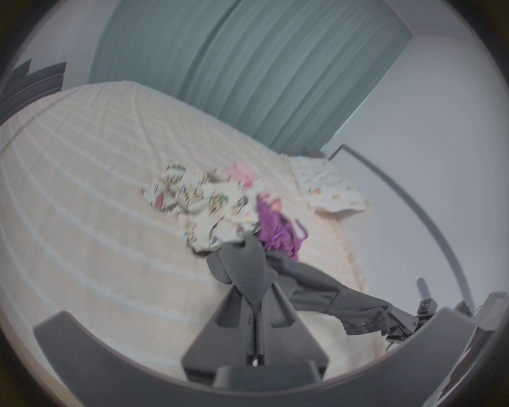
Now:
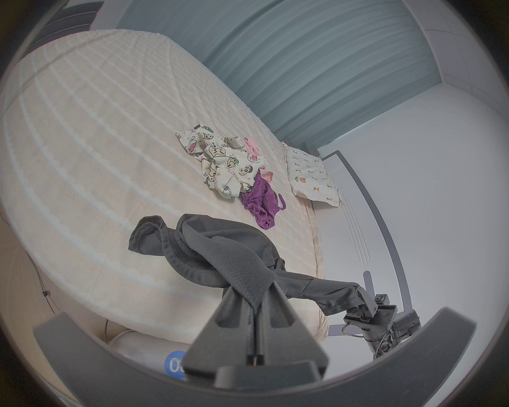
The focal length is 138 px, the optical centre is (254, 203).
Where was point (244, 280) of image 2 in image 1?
on the gripper
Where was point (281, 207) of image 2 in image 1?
[302, 237]
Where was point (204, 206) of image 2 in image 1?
[192, 285]
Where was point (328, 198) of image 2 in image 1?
[352, 203]
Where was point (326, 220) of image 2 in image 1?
[357, 228]
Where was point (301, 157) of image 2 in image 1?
[307, 164]
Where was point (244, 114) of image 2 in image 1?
[230, 136]
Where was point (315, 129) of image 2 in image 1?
[311, 129]
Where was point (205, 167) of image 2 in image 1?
[183, 224]
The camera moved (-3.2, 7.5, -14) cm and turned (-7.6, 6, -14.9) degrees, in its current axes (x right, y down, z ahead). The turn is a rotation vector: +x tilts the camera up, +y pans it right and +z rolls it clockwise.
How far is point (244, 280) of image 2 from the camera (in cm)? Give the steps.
Same point in image 1: it moves with the camera, so can't triangulate
Depth by eye ~ 7.6 cm
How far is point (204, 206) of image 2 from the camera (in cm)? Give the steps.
Same point in image 1: (192, 285)
Lens distortion: too large to triangulate
Depth by eye ~ 35.5 cm
